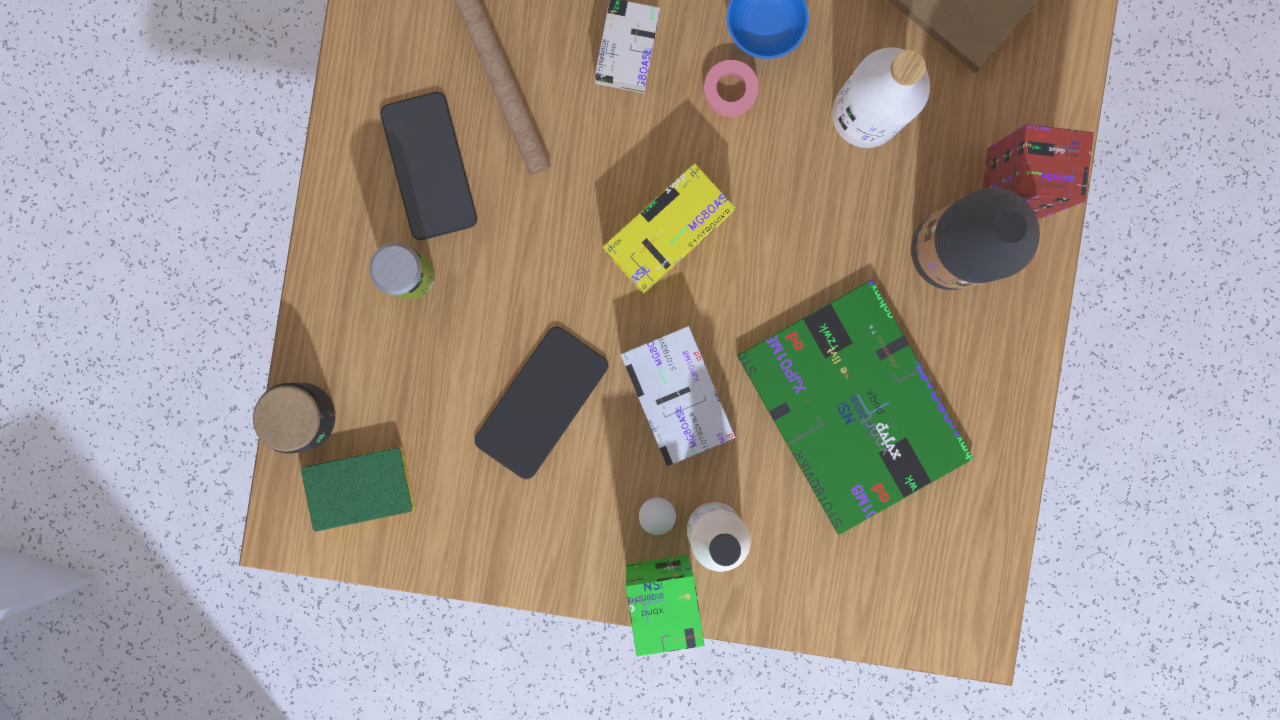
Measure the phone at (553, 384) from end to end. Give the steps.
Actual size ~ 15.6 cm
Endpoints: (500, 462), (582, 343)
Size in pixels = sqrt((582 - 500)**2 + (462 - 343)**2) = 145 px
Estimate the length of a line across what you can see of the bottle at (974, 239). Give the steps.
Actual size ~ 8.2 cm
Endpoints: (956, 202), (994, 279)
Size in pixels = sqrt((994 - 956)**2 + (279 - 202)**2) = 86 px
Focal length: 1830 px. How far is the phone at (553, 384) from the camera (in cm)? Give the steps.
Depth = focal length * actual size / size in pixels = 1830 * 15.6 / 145 = 196.9 cm
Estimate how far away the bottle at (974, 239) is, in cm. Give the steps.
Depth = focal length * actual size / size in pixels = 1830 * 8.2 / 86 = 174.5 cm
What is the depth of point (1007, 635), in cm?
198.2
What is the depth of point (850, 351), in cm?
196.3
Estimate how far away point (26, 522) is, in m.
2.92
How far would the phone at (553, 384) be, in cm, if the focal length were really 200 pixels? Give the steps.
Depth = focal length * actual size / size in pixels = 200 * 15.6 / 145 = 21.5 cm
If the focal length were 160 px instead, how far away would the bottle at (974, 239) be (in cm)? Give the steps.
Depth = focal length * actual size / size in pixels = 160 * 8.2 / 86 = 15.3 cm
